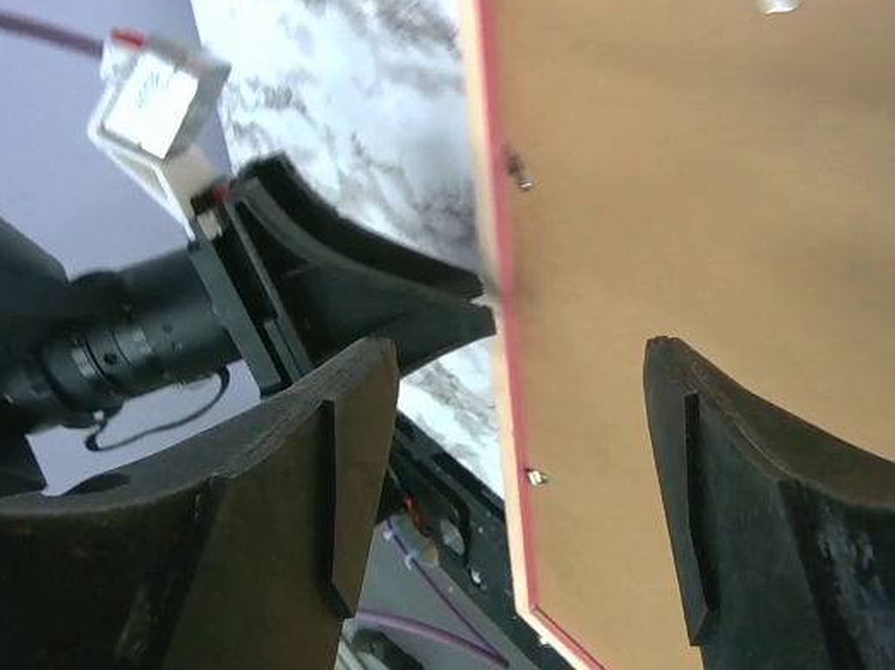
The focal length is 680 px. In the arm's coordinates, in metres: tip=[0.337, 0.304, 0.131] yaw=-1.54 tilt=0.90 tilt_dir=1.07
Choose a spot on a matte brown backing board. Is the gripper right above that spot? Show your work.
Matte brown backing board: at (835, 194)
Going straight down, the gripper lands at: (780, 218)
Error right in the picture ≈ 0.015 m
Error up in the picture ≈ 0.012 m
Picture right, in the arm's axes = (cos(yaw), sin(yaw)) = (cos(-1.54), sin(-1.54)) = (0.031, -1.000)
Picture up, in the arm's axes = (-sin(yaw), cos(yaw)) = (1.000, 0.031)
Move = error right * picture right + error up * picture up = 0.015 * (0.031, -1.000) + 0.012 * (1.000, 0.031) = (0.012, -0.015) m
Goal = tip + move = (0.337, 0.304) + (0.012, -0.015) = (0.349, 0.289) m
Length of the move = sqrt(0.012^2 + (-0.015)^2) = 0.019 m
Lined up (within 0.02 m)? 0.019 < 0.02, so yes
